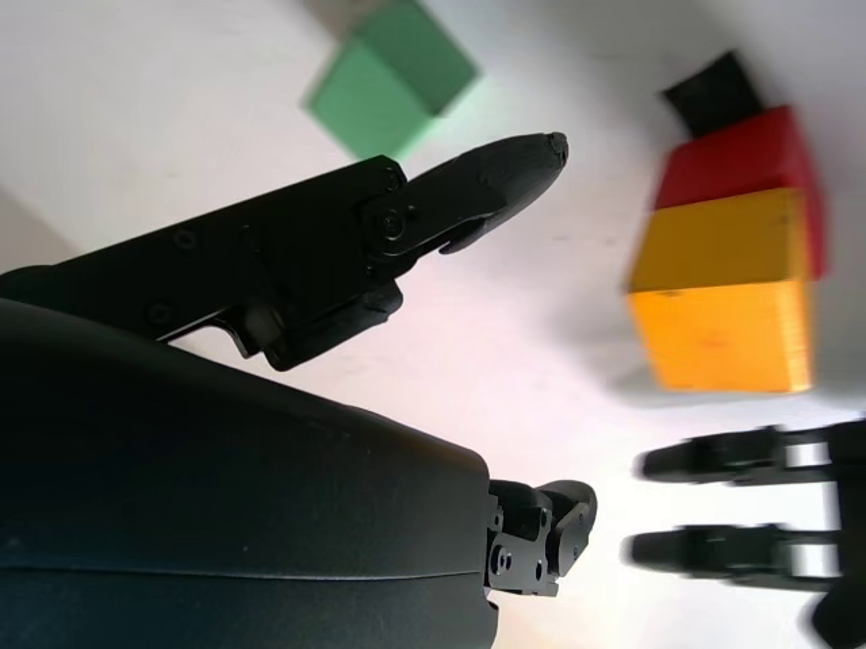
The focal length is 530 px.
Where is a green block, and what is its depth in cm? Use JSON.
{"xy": [395, 77], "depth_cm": 21.0}
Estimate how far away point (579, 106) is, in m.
0.23
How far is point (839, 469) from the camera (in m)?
0.23
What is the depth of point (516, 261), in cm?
31.9
